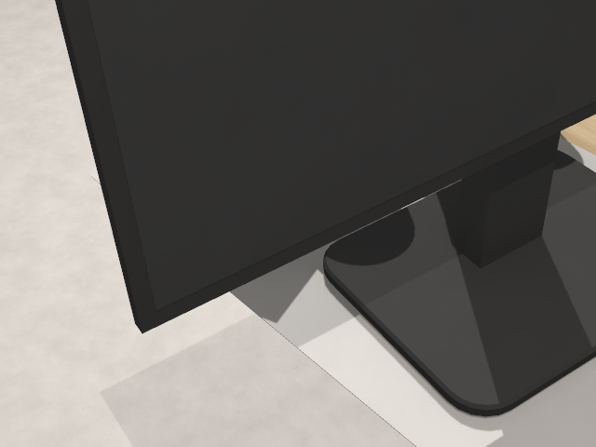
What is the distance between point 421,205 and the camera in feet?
2.060

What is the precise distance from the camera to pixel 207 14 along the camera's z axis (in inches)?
13.39

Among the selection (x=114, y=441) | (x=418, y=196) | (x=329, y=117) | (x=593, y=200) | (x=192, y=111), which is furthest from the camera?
(x=114, y=441)

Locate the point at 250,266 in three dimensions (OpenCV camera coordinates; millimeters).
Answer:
(-23, 21, 435)

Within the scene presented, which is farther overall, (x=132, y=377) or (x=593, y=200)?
(x=132, y=377)

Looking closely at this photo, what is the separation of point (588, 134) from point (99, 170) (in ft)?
1.522

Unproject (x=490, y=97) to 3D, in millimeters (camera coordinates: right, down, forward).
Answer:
(102, -67, 467)

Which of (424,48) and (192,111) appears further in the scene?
(424,48)

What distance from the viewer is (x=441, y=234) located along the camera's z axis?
0.604m

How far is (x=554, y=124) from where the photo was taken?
1.693 ft

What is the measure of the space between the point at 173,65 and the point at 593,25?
0.843 ft

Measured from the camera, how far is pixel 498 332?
1.755 feet

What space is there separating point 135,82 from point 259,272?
0.445 feet

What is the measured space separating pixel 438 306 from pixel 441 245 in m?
0.057

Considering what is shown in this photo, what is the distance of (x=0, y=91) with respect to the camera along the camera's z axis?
8.269 feet

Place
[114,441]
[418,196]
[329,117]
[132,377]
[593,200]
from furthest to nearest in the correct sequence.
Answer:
1. [132,377]
2. [114,441]
3. [593,200]
4. [418,196]
5. [329,117]

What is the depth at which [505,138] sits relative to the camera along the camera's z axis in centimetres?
49.5

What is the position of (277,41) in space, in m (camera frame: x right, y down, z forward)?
(-0.009, -0.076, 0.367)

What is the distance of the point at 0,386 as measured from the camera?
67.32 inches

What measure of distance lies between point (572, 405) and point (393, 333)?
11.1 centimetres

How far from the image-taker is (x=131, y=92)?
0.340m

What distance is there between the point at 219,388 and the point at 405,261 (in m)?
1.155
